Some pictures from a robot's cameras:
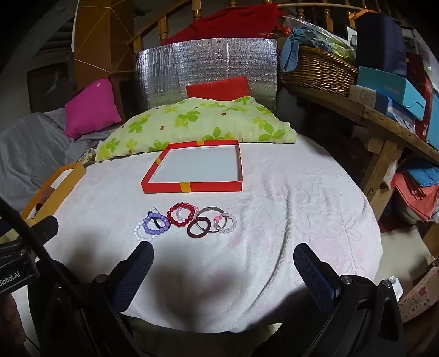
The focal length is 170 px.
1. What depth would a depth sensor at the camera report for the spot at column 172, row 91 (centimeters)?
101.3 centimetres
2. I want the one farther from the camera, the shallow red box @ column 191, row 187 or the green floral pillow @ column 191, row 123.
The green floral pillow
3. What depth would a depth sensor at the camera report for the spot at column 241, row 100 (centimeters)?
80.6 centimetres
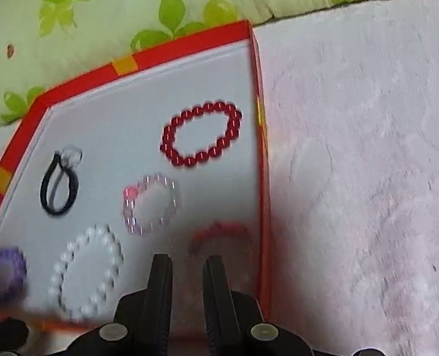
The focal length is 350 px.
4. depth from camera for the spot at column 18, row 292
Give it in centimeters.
23.2 centimetres
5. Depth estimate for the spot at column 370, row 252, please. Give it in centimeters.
17.7 centimetres
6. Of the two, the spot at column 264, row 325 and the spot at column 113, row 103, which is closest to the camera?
The spot at column 264, row 325
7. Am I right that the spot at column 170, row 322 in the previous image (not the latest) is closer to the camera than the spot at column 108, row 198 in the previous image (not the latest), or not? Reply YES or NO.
YES
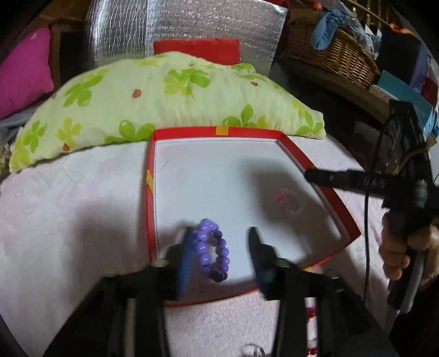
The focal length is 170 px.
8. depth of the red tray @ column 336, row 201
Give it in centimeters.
22.1 centimetres
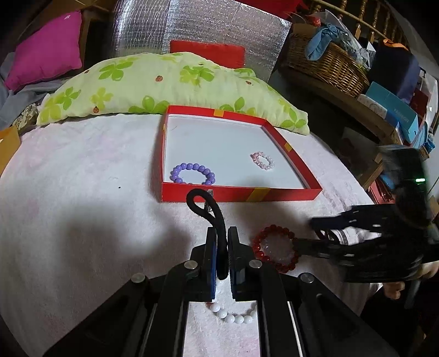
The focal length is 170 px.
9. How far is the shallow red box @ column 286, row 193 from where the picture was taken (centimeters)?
23.9 centimetres
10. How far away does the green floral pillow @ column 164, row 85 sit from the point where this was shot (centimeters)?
33.6 centimetres
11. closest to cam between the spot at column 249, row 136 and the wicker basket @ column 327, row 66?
The spot at column 249, row 136
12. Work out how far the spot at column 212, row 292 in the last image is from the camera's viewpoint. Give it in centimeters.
6.7 centimetres
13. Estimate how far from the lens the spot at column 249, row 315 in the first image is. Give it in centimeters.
22.7 centimetres
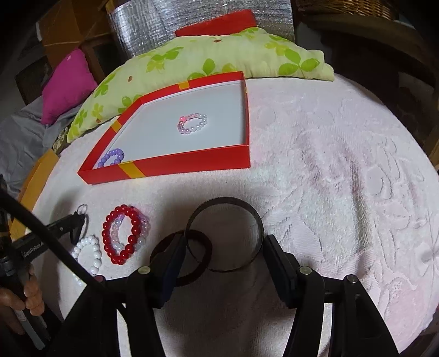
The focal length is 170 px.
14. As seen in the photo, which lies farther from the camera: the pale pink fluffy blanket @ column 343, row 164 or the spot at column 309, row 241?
The pale pink fluffy blanket @ column 343, row 164
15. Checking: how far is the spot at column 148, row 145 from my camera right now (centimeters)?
22.8 centimetres
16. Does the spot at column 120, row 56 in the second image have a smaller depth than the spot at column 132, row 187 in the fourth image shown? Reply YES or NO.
NO
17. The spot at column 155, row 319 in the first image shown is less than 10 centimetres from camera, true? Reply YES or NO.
NO
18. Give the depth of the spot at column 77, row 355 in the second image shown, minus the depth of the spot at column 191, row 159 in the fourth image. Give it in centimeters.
-19.5 centimetres
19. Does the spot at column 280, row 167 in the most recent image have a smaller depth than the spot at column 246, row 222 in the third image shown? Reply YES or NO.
YES
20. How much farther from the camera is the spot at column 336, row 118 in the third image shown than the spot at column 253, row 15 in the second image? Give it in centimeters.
39.9 centimetres
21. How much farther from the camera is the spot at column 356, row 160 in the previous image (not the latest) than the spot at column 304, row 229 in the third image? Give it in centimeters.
47.7 centimetres
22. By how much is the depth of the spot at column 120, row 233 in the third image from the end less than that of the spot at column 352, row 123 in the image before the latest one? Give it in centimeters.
51.5 centimetres
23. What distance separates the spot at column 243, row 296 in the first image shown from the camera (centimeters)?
23.8 centimetres
